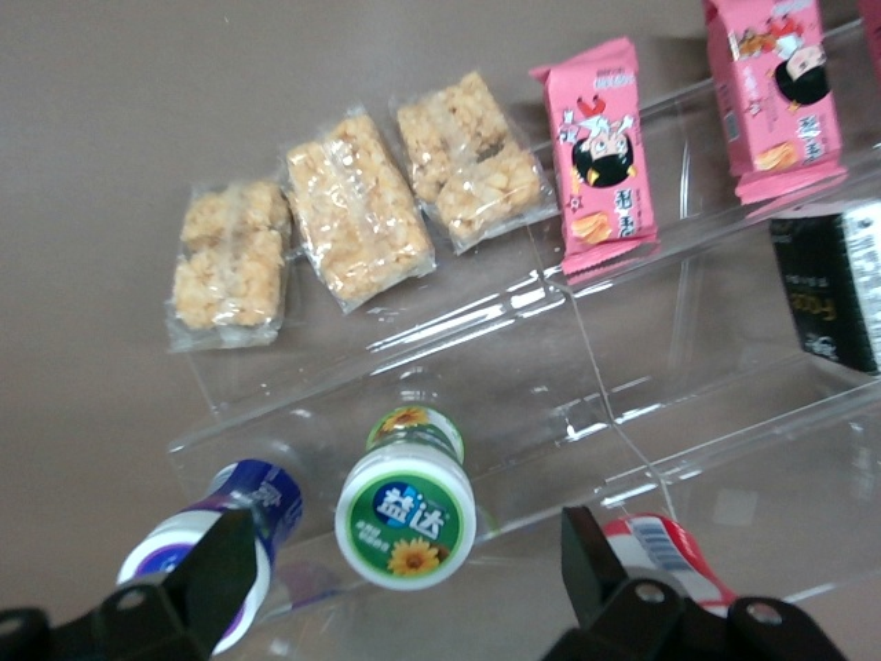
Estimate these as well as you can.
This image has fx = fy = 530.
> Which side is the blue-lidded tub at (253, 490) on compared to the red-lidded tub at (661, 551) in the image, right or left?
left
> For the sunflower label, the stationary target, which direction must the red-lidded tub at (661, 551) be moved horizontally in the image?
left
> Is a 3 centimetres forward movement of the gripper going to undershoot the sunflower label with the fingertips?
yes
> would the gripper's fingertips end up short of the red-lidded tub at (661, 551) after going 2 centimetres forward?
yes
